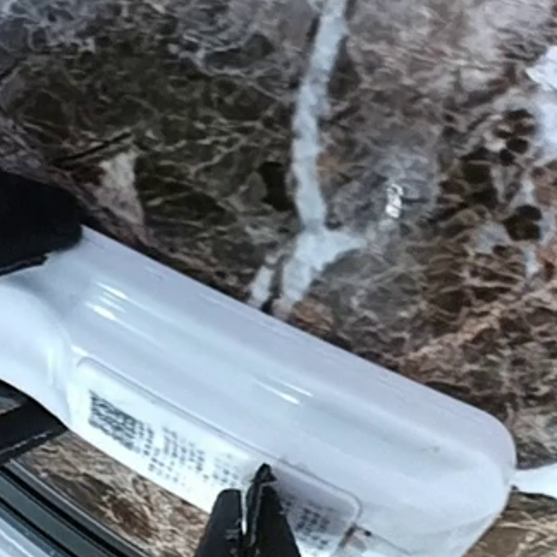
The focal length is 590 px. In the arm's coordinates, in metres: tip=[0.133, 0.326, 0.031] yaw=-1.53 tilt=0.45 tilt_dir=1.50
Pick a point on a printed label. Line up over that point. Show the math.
Printed label: pixel (186, 456)
Spot straight below the gripper: (299, 426)
Error right in the image: about -0.014 m
Error up in the image: about 0.006 m (measured in the arm's xy plane; from this camera angle, the point appears below the landing spot)
Image right, in the arm's axes = (cos(yaw), sin(yaw)) = (cos(-1.53), sin(-1.53)) = (0.041, -0.999)
Image up, in the arm's axes = (-sin(yaw), cos(yaw)) = (0.999, 0.041)
Move = error right * image right + error up * image up = -0.014 * (0.041, -0.999) + 0.006 * (0.999, 0.041) = (0.005, 0.014) m
Goal = tip + move = (0.133, 0.326) + (0.005, 0.014) = (0.138, 0.340) m
Distance to move = sqrt(0.005^2 + 0.014^2) = 0.015 m
Lined up to begin with (within 0.02 m)? 0.015 < 0.02, so yes
